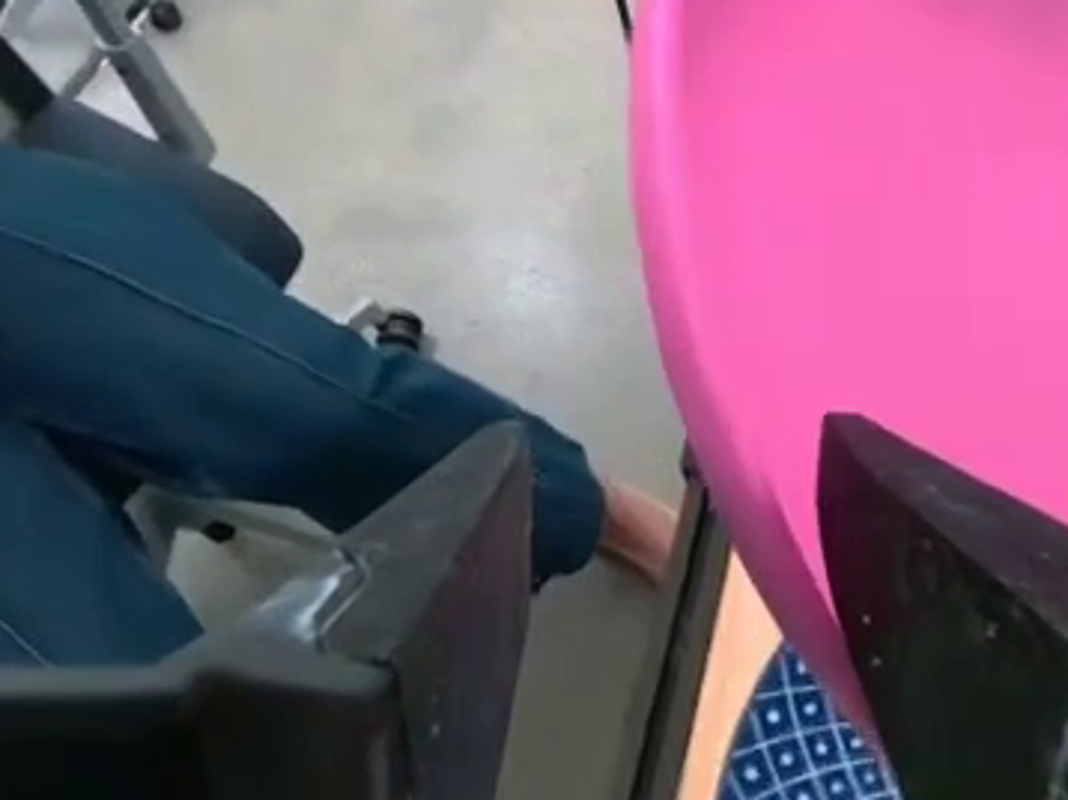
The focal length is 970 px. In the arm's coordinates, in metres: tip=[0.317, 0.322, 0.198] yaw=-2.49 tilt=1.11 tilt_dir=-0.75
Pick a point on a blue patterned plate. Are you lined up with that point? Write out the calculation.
Blue patterned plate: at (809, 795)
Spot straight below the gripper: (678, 466)
Offset right in the image ~ -0.012 m (as if seen from straight overhead; perspective puts the point's pixel right of the landing spot)
Offset up in the image ~ 0.009 m (as if seen from straight overhead; perspective puts the point's pixel below the landing spot)
Image right, in the arm's axes = (cos(yaw), sin(yaw)) = (cos(-2.49), sin(-2.49)) = (-0.795, -0.606)
Image up, in the arm's axes = (-sin(yaw), cos(yaw)) = (0.606, -0.795)
Move = offset right * image right + offset up * image up = -0.012 * (-0.795, -0.606) + 0.009 * (0.606, -0.795) = (0.015, 0.000) m
Goal = tip + move = (0.317, 0.322) + (0.015, 0.000) = (0.332, 0.322) m
Distance to move = sqrt(0.015**2 + 0.000**2) = 0.015 m
Lined up (within 0.02 m)? 0.015 < 0.02, so yes
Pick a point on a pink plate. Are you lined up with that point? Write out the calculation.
Pink plate: at (1015, 237)
Spot straight below the gripper: (678, 466)
Offset right in the image ~ 0.052 m
Offset up in the image ~ 0.061 m
Image right, in the arm's axes = (cos(yaw), sin(yaw)) = (cos(-2.49), sin(-2.49)) = (-0.795, -0.606)
Image up, in the arm's axes = (-sin(yaw), cos(yaw)) = (0.606, -0.795)
Move = offset right * image right + offset up * image up = 0.052 * (-0.795, -0.606) + 0.061 * (0.606, -0.795) = (-0.004, -0.080) m
Goal = tip + move = (0.317, 0.322) + (-0.004, -0.080) = (0.313, 0.242) m
Distance to move = sqrt((-0.004)**2 + (-0.080)**2) = 0.080 m
Lined up (within 0.02 m)? 0.080 >= 0.02, so no
